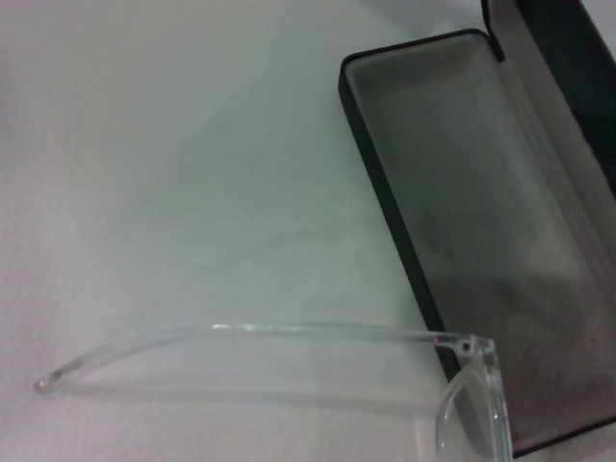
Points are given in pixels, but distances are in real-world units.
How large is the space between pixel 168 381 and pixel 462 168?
0.464 feet

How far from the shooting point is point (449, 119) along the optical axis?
0.246 m

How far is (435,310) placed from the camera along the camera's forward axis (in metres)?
0.217

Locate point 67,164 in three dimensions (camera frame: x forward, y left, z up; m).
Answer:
(0.243, 0.102, 0.028)

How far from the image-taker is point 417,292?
0.227 metres

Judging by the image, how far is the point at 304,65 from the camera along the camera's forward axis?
0.266 metres

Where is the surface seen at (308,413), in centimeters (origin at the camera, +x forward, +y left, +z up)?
(21.4, 0.2, -6.6)

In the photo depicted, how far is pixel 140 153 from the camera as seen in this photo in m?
0.247

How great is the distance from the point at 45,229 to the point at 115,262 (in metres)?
0.031

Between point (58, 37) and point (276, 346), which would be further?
point (58, 37)

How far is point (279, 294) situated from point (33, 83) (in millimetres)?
142

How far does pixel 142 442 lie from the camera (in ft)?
0.678

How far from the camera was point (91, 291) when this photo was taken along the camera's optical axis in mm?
225

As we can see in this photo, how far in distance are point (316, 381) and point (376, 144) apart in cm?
9.8

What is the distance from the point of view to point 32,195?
0.777 feet

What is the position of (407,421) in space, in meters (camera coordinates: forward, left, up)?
(0.216, -0.034, -0.069)

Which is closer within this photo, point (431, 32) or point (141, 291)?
point (141, 291)

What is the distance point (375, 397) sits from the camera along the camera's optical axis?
0.715 ft

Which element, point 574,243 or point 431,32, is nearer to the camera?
point 574,243

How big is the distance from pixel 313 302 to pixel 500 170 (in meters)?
0.093

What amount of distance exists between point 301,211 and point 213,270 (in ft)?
0.144
